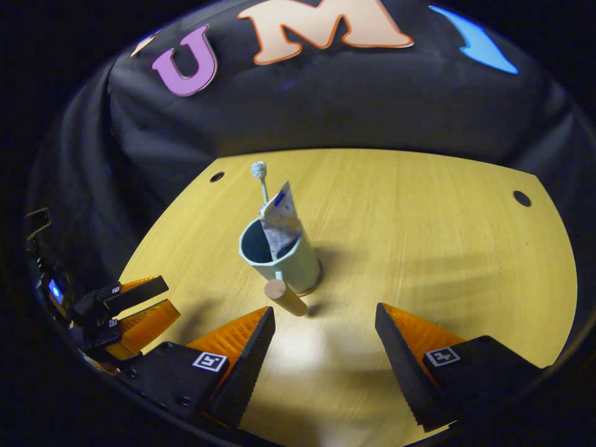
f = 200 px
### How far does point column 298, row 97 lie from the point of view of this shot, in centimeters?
40.9 cm

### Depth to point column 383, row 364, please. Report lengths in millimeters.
177 mm

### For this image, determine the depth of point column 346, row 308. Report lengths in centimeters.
25.1 cm

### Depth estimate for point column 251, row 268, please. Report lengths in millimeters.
352 mm

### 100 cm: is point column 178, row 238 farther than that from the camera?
no

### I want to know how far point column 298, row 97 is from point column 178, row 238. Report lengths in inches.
20.8 in

